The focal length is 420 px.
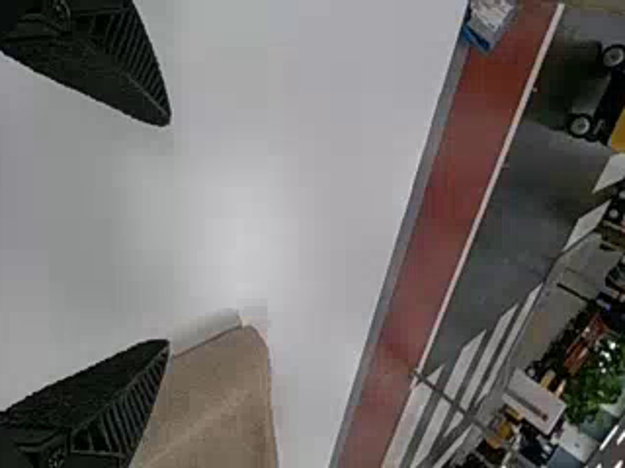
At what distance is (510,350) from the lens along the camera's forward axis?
5.826 meters

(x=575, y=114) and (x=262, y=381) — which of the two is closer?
(x=262, y=381)

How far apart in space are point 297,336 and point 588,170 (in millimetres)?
5154

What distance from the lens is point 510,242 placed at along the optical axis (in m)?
3.683

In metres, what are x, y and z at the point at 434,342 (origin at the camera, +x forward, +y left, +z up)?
(3.445, -1.013, -0.899)

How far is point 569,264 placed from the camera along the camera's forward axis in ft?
19.689

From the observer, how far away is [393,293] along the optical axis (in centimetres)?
255.0

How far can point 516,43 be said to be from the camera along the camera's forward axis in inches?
86.16

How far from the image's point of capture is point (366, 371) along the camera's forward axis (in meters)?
2.808

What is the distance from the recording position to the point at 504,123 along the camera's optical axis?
2.527m

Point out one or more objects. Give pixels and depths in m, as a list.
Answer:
- towel [217,404]: 0.368 m

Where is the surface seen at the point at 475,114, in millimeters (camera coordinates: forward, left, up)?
(2231, -884, 650)

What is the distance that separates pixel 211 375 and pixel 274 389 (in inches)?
5.19

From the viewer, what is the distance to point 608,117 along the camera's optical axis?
3183 millimetres

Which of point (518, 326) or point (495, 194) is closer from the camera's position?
point (495, 194)

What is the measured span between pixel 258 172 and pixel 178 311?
0.118 m

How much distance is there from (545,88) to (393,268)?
5.350 feet

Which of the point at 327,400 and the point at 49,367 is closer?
the point at 49,367
